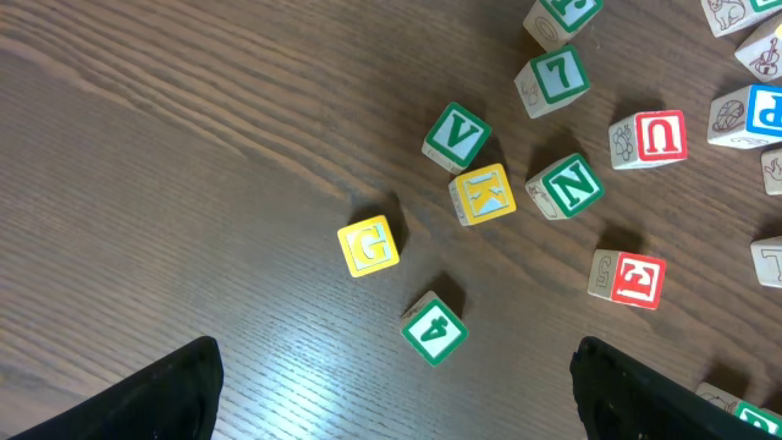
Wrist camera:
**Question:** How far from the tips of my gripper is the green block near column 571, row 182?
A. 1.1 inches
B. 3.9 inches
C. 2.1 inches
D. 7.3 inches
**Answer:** D. 7.3 inches

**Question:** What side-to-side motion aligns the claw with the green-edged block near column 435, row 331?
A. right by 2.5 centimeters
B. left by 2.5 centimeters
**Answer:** A. right by 2.5 centimeters

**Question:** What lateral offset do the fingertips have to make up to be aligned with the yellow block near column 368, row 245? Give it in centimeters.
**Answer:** Left by 1.5 centimeters.

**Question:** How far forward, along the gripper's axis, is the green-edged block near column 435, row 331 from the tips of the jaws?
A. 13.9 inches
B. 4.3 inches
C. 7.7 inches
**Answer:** B. 4.3 inches

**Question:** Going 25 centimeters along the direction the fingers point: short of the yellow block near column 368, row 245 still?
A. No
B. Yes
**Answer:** A. No

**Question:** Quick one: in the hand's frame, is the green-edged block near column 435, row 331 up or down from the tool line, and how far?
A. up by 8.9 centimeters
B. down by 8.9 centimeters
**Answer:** B. down by 8.9 centimeters

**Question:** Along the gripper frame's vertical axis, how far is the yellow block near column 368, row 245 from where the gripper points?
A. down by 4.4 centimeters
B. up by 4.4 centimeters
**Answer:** A. down by 4.4 centimeters

